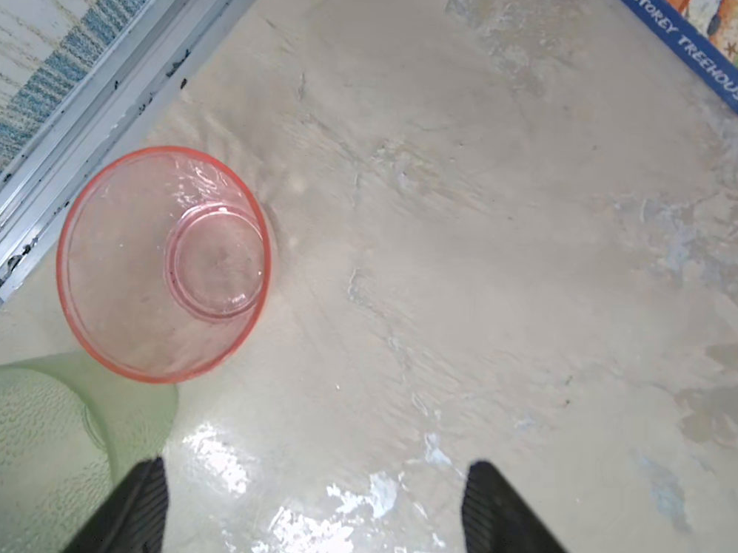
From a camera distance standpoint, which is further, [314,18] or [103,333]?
[314,18]

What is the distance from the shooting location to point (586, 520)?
0.280 metres

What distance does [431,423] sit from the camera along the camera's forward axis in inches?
10.86

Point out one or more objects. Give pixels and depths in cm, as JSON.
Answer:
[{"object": "salmon cup", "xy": [165, 263], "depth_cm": 26.8}]

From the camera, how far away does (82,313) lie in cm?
18.4

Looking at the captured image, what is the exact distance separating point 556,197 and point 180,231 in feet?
0.673

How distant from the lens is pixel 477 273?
0.274 meters

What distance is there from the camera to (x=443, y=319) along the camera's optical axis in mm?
274

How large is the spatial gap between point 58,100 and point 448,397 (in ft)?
1.005

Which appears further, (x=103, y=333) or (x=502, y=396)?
(x=502, y=396)

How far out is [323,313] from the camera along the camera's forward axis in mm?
272

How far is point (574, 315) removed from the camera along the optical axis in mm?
277

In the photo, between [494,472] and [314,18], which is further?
[314,18]

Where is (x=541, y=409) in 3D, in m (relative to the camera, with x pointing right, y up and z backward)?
(0.086, -0.061, -0.278)

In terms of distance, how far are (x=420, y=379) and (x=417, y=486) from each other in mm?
50

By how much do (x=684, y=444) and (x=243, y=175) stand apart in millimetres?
261

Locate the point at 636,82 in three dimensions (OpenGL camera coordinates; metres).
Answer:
(0.142, 0.100, -0.274)

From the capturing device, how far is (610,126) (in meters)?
0.274
